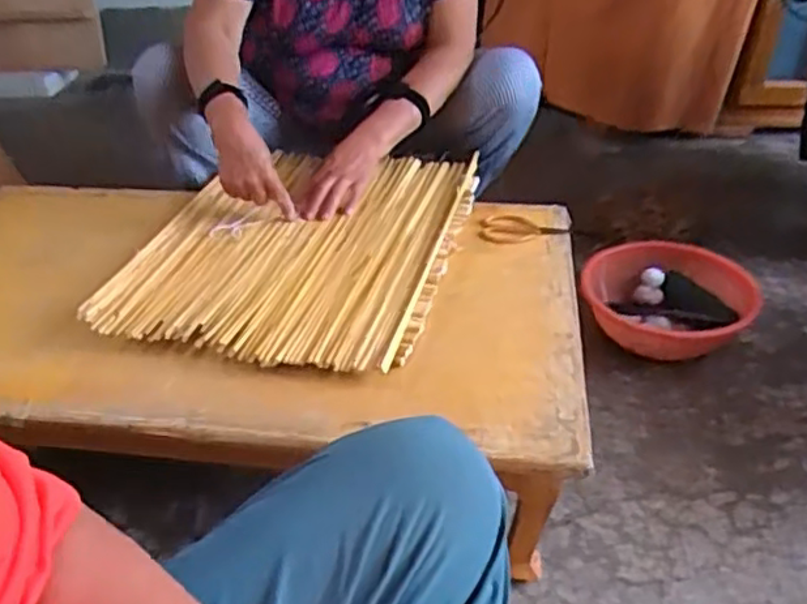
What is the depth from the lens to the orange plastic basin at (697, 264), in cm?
134.7
